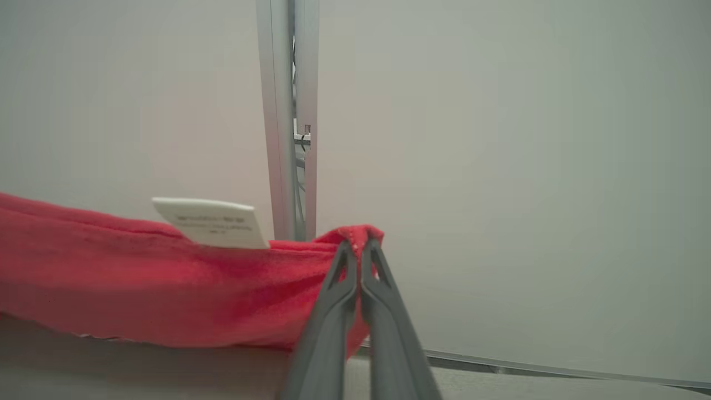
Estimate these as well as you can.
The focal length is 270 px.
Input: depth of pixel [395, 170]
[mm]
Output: About 398 mm
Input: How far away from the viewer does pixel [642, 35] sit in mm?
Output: About 282 mm
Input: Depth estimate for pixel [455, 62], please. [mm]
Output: About 328 mm
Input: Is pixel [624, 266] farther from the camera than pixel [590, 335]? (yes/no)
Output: No
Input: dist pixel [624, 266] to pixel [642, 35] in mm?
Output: About 310 mm
